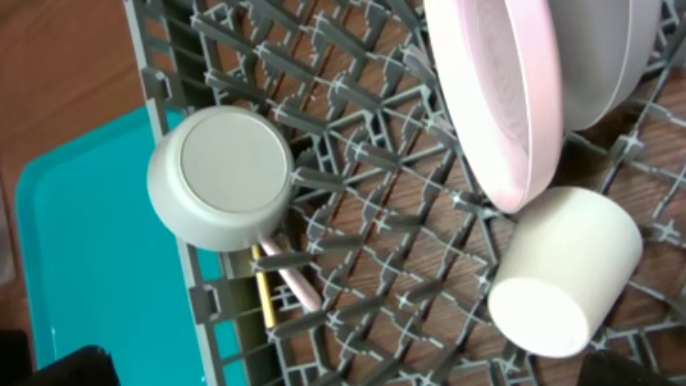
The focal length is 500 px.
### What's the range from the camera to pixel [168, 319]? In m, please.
0.515

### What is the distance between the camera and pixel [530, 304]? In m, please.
0.270

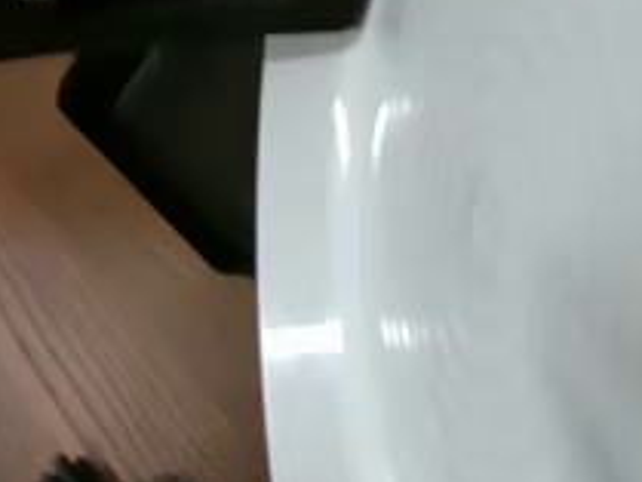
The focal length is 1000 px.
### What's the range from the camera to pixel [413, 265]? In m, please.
0.197

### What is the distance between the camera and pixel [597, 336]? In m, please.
0.129

